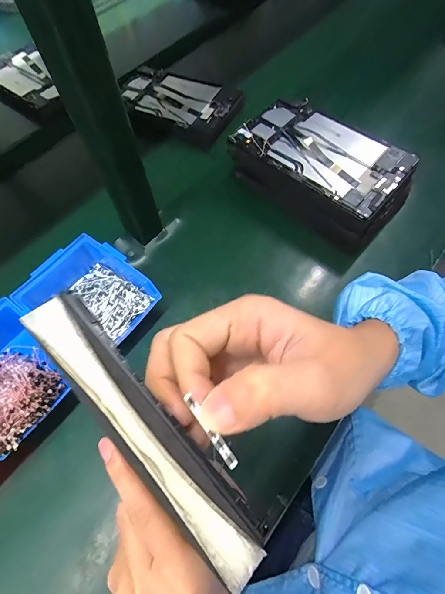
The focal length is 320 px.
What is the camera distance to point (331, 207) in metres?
0.438

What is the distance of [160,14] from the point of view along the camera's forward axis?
1071mm

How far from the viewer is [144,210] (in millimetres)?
425

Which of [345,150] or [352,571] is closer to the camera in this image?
[352,571]

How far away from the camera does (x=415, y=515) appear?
28.9cm

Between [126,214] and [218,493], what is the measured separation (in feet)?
1.235

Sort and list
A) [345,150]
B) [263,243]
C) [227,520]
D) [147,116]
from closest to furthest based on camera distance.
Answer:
[227,520] → [345,150] → [263,243] → [147,116]

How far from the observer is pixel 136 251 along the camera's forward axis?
0.496 m

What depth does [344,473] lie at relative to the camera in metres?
0.452

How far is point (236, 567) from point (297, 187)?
0.434 m

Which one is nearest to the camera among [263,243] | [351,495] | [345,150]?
[351,495]

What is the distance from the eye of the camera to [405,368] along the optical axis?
23.5 centimetres

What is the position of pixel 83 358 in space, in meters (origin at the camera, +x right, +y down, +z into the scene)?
(-0.063, 0.028, 0.147)

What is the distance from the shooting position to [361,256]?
465mm

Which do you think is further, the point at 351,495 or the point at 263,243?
the point at 263,243

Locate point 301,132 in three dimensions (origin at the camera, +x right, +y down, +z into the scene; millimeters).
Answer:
(121, -251, 496)

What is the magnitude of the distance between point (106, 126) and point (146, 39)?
113.1 cm

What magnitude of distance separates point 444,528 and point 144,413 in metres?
0.282

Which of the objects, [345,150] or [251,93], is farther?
[251,93]

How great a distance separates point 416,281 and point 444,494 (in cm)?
19.2

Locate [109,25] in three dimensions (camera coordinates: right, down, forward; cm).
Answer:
(-40.1, -96.7, 115.2)

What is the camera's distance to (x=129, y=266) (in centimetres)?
40.6

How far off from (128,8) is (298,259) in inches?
46.08
